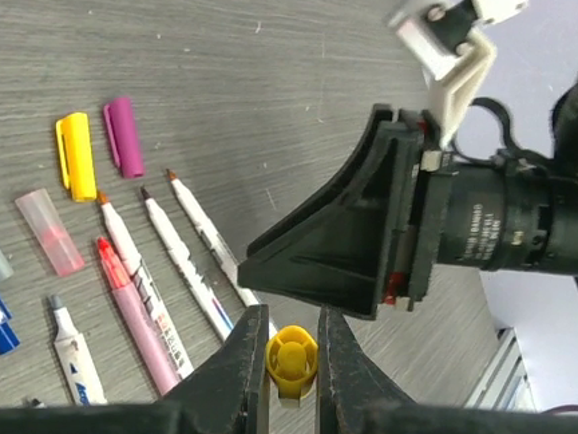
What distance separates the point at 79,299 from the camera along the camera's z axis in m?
0.243

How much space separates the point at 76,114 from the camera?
0.255 metres

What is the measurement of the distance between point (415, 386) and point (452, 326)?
0.400 feet

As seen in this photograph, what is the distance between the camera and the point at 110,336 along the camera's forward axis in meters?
0.250

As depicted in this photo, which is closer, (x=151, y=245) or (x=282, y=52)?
(x=151, y=245)

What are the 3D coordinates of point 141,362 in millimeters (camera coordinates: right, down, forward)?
(-74, 73, 259)

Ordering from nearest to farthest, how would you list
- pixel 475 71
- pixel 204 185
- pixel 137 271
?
pixel 475 71 → pixel 137 271 → pixel 204 185

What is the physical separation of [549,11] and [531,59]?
55 mm

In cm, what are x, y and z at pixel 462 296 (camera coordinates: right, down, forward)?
(20.7, 9.5, 61.9)

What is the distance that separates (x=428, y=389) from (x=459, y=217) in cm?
29.5

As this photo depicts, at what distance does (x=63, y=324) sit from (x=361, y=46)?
42.9 centimetres

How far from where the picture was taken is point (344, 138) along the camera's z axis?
1.565 ft

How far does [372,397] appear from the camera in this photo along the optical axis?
0.083m

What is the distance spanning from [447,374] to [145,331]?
1.260 ft

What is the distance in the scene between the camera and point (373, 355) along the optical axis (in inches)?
17.00

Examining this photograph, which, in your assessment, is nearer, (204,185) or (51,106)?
(51,106)

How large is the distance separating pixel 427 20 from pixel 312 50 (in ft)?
0.796

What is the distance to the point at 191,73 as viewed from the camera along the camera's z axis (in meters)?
0.342

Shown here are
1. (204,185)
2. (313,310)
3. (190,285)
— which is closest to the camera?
(190,285)

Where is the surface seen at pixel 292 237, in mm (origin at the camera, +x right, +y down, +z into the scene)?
(2, 11, 278)

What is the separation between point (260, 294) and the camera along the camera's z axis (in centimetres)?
34.2

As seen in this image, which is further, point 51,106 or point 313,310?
point 313,310

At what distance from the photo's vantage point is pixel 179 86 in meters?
0.330
